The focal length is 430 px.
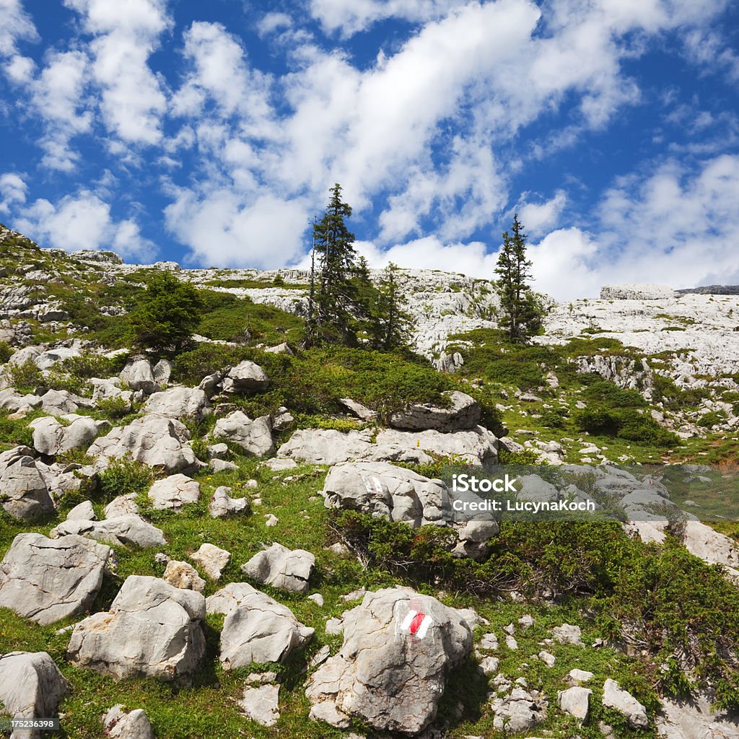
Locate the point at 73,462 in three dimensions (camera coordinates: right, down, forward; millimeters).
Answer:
(-12044, 3809, 17438)

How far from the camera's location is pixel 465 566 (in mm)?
13875

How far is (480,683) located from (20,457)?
16052 mm

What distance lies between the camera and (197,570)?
11.9 metres

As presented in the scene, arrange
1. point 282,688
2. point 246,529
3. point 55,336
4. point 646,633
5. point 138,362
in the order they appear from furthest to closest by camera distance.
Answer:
point 55,336 > point 138,362 > point 246,529 > point 646,633 > point 282,688

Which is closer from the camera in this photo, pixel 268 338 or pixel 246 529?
pixel 246 529

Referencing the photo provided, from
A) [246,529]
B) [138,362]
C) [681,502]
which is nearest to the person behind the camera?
[246,529]

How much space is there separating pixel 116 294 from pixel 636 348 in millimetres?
76072

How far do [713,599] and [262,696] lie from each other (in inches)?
457

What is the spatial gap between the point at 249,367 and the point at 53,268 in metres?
76.8

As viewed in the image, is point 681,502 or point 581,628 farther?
point 681,502

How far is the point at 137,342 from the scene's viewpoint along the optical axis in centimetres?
3023

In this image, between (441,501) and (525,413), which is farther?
(525,413)

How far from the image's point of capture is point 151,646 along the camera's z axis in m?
8.91

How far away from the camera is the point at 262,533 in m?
14.4

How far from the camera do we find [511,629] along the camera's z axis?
12.5m

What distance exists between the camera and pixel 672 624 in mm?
11055

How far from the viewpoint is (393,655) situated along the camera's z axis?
9211 millimetres

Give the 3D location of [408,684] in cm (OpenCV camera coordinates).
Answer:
(82, 670, 909)

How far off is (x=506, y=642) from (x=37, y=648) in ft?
36.6

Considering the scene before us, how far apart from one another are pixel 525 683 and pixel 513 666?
53 cm

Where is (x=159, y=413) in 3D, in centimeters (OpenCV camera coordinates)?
(-1150, 239, 2347)

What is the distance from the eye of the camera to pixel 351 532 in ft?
47.7
